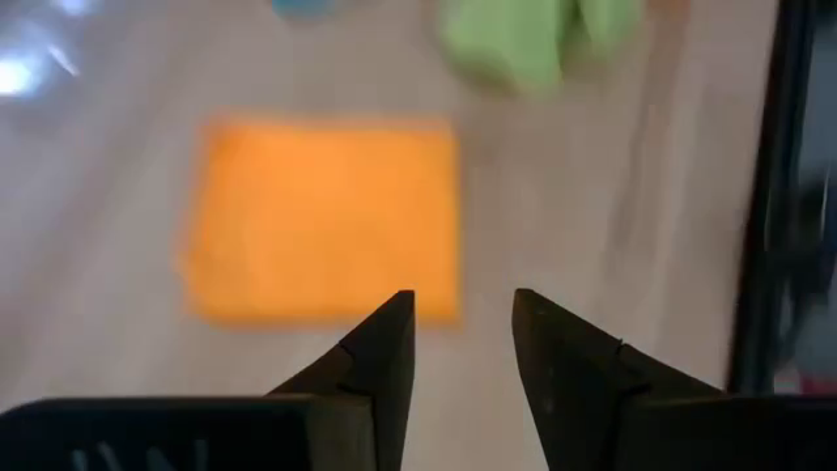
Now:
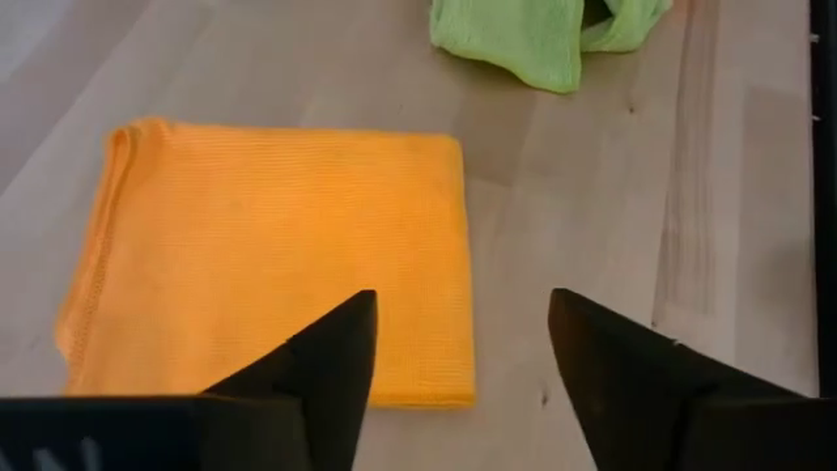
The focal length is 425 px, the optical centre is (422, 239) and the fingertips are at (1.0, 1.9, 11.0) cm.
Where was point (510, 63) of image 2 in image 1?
[500, 67]
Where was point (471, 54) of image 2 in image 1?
[469, 59]
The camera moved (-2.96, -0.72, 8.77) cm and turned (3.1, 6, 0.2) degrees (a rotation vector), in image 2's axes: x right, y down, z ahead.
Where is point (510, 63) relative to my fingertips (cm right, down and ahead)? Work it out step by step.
Same point in image 1: (500, 67)
Lens distortion: small
Without the rotation = (500, 67) rotated by (-3.1, -6, -0.2) degrees = (453, 95)
Parallax in x = 453 - 510 = -57 px
Pixels from centre = 453 - 422 = 31 px
Depth = (focal length × move right - pixels from centre × move ahead) / parallax = (425 × (-2.96) - 31 × 8.77) / (-57) = (-1258 - 271.87) / (-57) = -1529.87 / (-57) = 26.8 cm
Right of the camera = (x - centre x) × depth / focal length = (510 - 422) × 26.8 / 425 = 5.5 cm
Down from the camera = (y - centre y) × depth / focal length = (63 - 239) × 26.8 / 425 = -11.1 cm
Offset = (right, down, depth) - fingertips = (5.5, -11.1, 26.8) - (1.0, 1.9, 11.0) = (4.5, -13.0, 15.8) cm
Between the fingers? no
